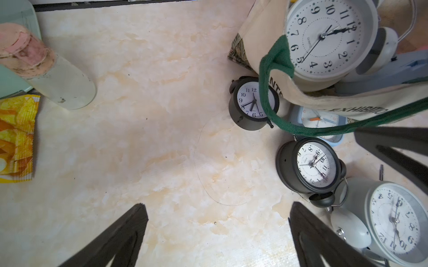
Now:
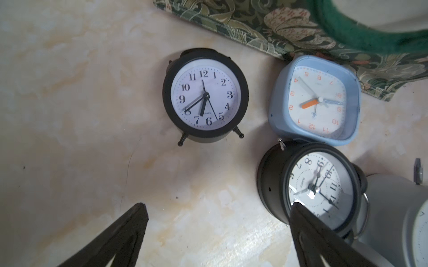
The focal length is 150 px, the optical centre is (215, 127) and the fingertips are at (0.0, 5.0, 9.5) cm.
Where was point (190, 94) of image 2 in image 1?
[245, 98]
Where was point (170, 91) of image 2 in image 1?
[237, 94]
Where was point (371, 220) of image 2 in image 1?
[348, 197]
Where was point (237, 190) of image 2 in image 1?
[262, 162]
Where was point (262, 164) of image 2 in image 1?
[280, 150]
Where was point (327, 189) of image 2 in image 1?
[320, 168]
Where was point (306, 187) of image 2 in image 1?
[308, 163]
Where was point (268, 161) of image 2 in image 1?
[284, 147]
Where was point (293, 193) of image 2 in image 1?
[299, 164]
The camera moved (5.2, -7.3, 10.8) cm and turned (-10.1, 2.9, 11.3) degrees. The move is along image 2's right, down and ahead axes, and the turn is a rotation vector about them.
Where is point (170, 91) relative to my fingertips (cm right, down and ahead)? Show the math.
In image 1: (237, 94)
Lens distortion: small
Without the rotation = (237, 94) rotated by (10.1, -2.9, -11.3) degrees = (220, 62)
Shift in x = 220 − 170 = 50 px
Pixels from centre = 220 − 215 = 5 px
Depth = (focal length × move right − pixels from centre × move ahead) / shift = (150 × 5.2 − 5 × 10.8) / 50 = (780 − 54) / 50 = 726 / 50 = 14.5 cm
Right of the camera = (x − centre x) × depth / focal length = (170 − 215) × 14.5 / 150 = -4.3 cm
Down from the camera = (y − centre y) × depth / focal length = (91 − 127) × 14.5 / 150 = -3.5 cm
From the fingertips = (right, down, depth) − fingertips = (-4.3, -3.5, 14.5) − (0.0, 5.0, 9.5) = (-4.3, -8.5, 5.0) cm
If I closed now, would that point be between the fingertips? no
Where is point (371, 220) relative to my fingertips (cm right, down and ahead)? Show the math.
In image 1: (348, 197)
Lens distortion: small
Without the rotation = (348, 197) rotated by (10.1, -2.9, -11.3) degrees = (337, 141)
Shift in y = 141 − 220 = -79 px
Pixels from centre = 141 − 127 = 14 px
Depth = (focal length × move down − pixels from centre × move ahead) / shift = (150 × (-7.3) − 14 × 10.8) / (-79) = (-1095 − 151.2) / (-79) = -1246.2 / (-79) = 15.8 cm
Right of the camera ≈ 16.4 cm
Down from the camera ≈ 9.2 cm
From the fingertips = (right, down, depth) − fingertips = (16.4, 9.2, 15.8) − (0.0, 5.0, 9.5) = (16.4, 4.2, 6.3) cm
If I closed now, would that point be between the fingertips? no
